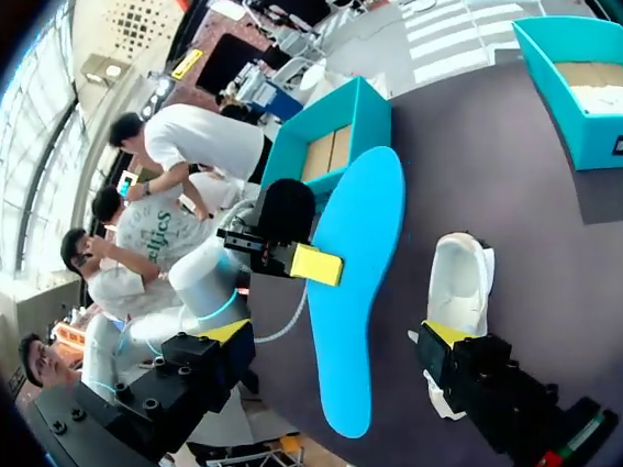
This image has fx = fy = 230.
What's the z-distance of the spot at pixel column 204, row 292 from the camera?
33.6 cm

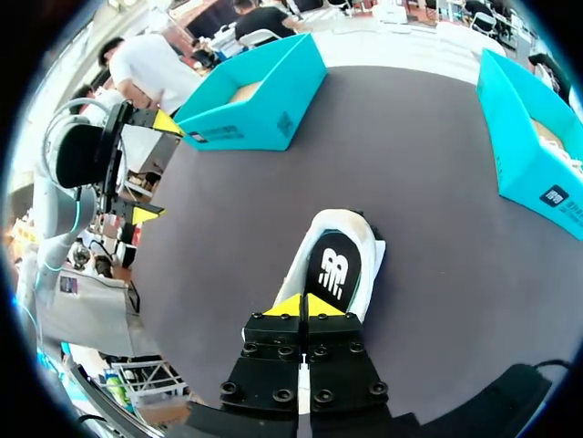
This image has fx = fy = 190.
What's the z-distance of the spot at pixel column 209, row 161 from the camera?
47.1 cm

